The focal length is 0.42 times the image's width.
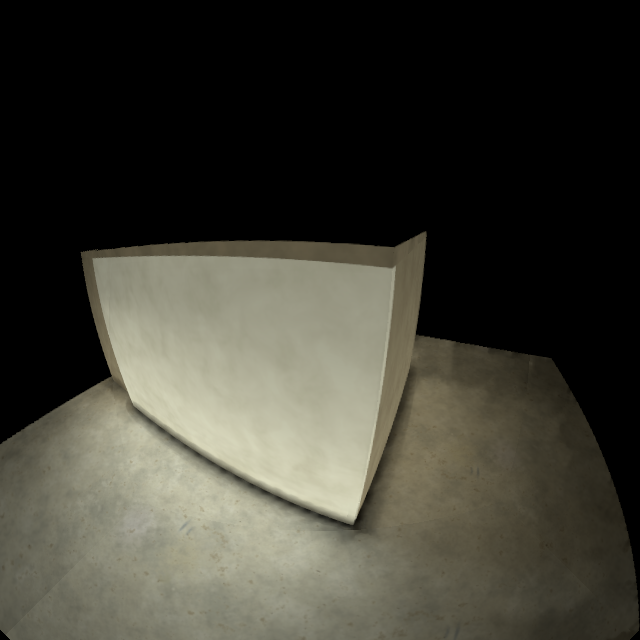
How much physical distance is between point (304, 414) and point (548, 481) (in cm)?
341.1

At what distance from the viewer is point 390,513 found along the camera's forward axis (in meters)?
2.253

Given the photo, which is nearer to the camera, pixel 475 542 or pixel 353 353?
pixel 353 353

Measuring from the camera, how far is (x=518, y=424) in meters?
3.225

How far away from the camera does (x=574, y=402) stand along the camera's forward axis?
3.375 m

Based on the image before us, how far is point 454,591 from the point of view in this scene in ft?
4.215

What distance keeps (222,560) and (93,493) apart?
1.903m

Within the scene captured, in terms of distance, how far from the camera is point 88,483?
2.063 meters

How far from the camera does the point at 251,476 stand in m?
2.553

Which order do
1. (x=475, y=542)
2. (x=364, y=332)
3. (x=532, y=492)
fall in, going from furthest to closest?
(x=532, y=492)
(x=475, y=542)
(x=364, y=332)

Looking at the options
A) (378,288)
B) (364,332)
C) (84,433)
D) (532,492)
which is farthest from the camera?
(84,433)

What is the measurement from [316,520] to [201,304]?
235.3cm

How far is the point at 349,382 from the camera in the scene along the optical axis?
5.087 feet

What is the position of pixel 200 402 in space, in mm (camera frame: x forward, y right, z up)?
(2408, -1190, -821)

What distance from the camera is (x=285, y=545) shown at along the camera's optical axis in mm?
1927

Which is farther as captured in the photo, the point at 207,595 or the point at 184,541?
the point at 184,541

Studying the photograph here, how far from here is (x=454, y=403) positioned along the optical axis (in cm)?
391.4

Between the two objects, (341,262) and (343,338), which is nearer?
(341,262)

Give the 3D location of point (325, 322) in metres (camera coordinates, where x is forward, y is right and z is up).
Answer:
(1.481, 0.030, -0.014)

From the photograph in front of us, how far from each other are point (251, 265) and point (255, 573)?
2627 millimetres

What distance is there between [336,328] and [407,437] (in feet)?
8.763

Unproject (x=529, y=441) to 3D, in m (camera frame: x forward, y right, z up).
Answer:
(2.852, 3.119, -1.809)

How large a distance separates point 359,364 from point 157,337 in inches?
81.76
